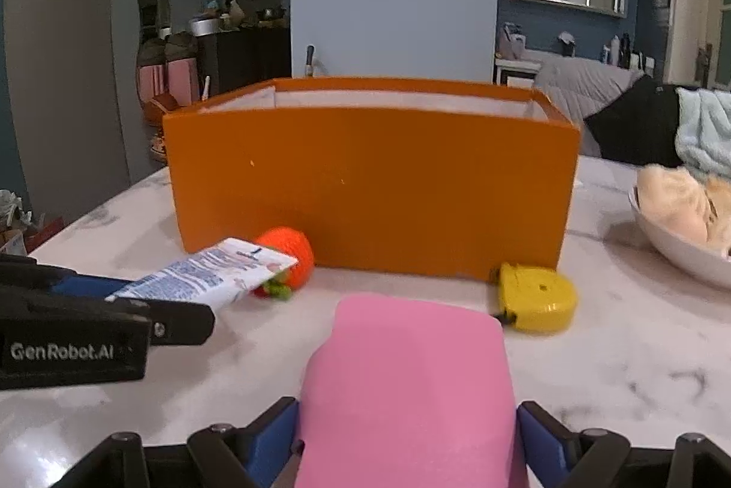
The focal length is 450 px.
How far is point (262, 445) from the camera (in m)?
0.102
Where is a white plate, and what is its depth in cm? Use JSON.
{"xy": [715, 268], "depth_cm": 28.9}
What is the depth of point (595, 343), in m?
0.265
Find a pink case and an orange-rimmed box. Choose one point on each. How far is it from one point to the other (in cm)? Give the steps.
Pink case: at (409, 428), depth ≈ 12.3 cm
Orange-rimmed box: at (399, 176), depth ≈ 28.1 cm
Difference across the image ≈ 11.6 cm
Depth difference = 28.1 − 12.3 = 15.8 cm
Total distance = √(difference across the image² + depth difference²) = √(11.6² + 15.8²) = 19.6 cm
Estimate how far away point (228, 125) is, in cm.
27.3
